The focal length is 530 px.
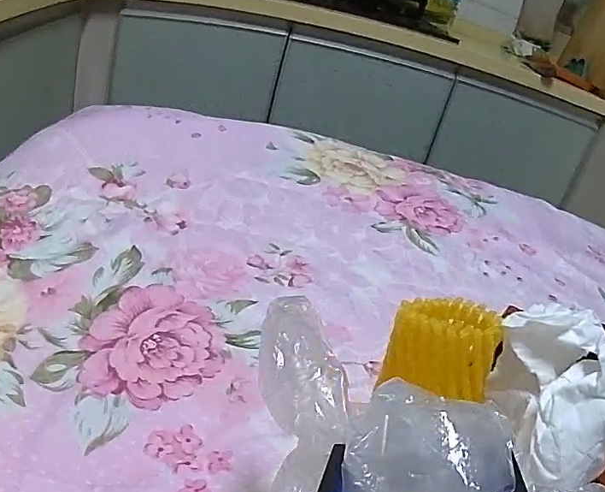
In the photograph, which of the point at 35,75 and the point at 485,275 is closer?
the point at 485,275

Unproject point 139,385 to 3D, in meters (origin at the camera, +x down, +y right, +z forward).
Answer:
(0.060, -0.076, 0.228)

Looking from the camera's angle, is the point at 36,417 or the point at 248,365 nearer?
the point at 36,417

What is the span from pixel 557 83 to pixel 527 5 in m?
0.54

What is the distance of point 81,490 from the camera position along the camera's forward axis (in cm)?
17.8

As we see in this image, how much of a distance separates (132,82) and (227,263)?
2.911ft

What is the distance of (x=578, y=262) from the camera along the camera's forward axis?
1.432 feet

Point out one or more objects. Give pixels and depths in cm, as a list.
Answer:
- pink floral cloth [73, 364]: 23.1 cm
- white bag [575, 382]: 16.9 cm

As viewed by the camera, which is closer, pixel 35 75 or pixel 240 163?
pixel 240 163

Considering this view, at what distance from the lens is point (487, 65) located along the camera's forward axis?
3.407 ft

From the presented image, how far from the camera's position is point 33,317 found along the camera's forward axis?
249mm

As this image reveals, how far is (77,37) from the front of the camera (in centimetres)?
98.1

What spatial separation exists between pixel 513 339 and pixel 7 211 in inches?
12.38

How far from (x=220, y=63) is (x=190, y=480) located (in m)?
0.98

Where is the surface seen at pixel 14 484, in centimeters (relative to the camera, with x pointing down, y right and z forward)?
(8.6, -12.0, 17.2)

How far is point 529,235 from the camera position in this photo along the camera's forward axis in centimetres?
45.8

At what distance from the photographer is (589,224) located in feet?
1.77

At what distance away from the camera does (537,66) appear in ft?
3.63
